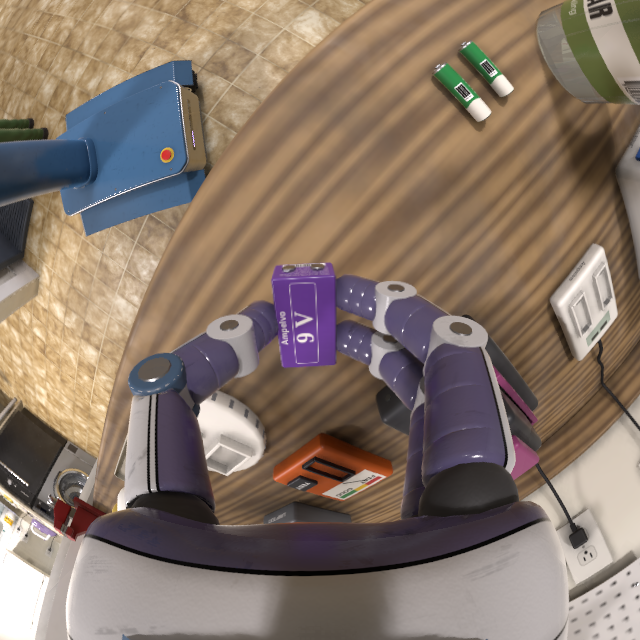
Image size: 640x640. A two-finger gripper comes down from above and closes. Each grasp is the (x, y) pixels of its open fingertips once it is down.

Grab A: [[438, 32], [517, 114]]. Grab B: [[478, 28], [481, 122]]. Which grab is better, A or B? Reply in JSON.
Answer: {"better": "A", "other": "slips"}

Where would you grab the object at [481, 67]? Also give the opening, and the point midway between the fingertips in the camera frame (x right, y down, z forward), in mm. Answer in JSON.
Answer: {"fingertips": [[471, 81], [494, 60]], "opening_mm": 35, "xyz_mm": [119, -182, 122]}

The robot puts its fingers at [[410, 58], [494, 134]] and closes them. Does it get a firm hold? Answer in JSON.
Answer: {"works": true}

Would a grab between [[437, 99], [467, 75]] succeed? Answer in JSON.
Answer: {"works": true}

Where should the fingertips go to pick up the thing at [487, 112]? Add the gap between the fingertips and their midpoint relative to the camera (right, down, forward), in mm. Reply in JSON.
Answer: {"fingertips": [[445, 106], [471, 80]], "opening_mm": 36, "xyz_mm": [97, -159, 134]}

